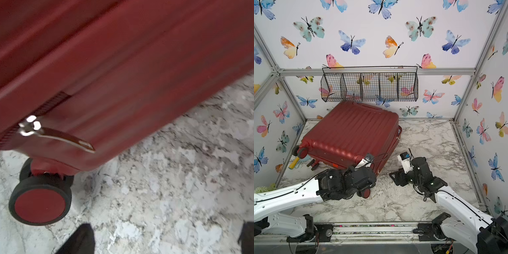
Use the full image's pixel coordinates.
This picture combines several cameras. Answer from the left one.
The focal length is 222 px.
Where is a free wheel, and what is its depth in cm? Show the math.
Location: (41, 201)
Endpoints: (15, 186), (70, 208)
Size in the image = sqrt((70 - 15)^2 + (208 - 186)^2) = 59 px
Physical size: about 4.9 cm
Depth = focal length * physical size / size in the image = 222 * 4.9 / 59 = 18.4 cm
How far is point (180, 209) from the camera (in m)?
0.21
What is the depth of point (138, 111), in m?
0.16
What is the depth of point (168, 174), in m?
0.23
